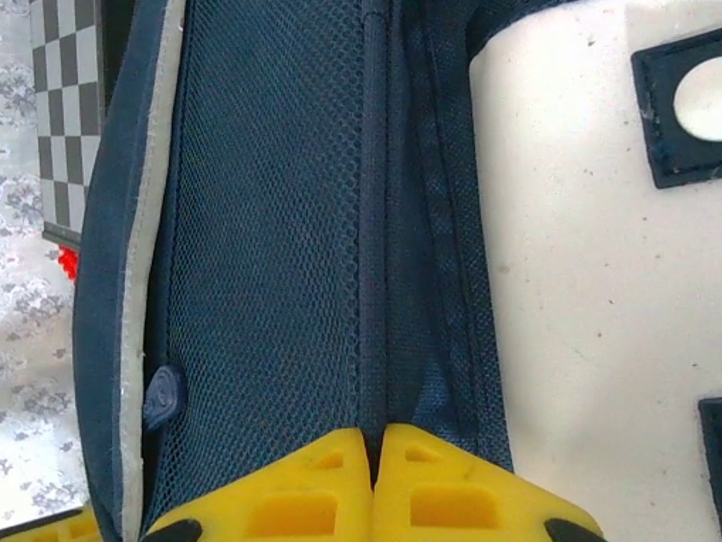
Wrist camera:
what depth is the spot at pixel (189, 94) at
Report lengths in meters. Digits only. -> 0.138
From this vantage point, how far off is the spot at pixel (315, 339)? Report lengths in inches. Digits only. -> 4.3
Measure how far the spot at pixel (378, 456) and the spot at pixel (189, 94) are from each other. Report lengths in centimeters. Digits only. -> 10.1
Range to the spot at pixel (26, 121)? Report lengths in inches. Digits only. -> 23.1
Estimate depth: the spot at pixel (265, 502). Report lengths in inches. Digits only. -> 2.8
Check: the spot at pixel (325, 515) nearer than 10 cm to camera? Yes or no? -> yes
